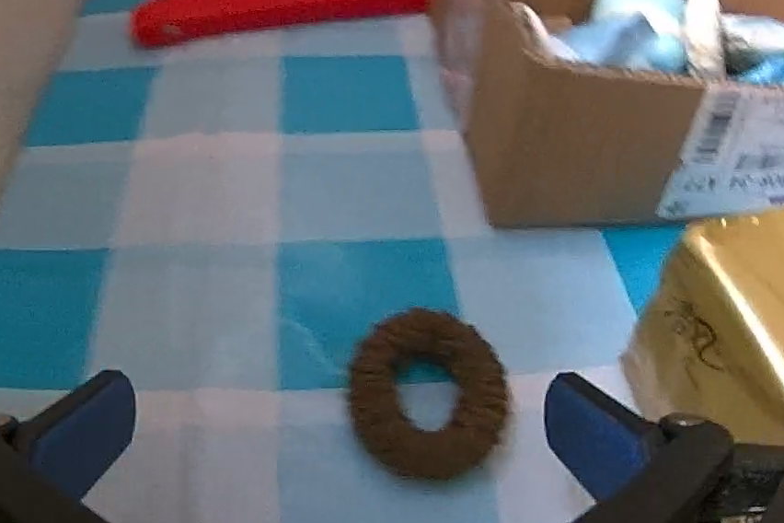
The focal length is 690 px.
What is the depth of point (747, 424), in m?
0.129
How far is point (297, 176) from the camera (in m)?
0.246
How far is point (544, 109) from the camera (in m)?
0.186
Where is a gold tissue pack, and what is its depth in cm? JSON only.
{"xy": [777, 323], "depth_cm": 12.4}
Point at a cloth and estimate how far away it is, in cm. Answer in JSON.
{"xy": [214, 211], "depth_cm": 23.4}
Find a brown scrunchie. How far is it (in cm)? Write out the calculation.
Pixel: (434, 336)
Endpoints: (349, 391), (509, 397)
Apparent size = √((509 - 349)² + (397 - 391)²) = 160 px
Real size ≈ 4.3 cm
Depth = focal length × real size / apparent size = 690 × 4.3 / 160 = 18.5 cm
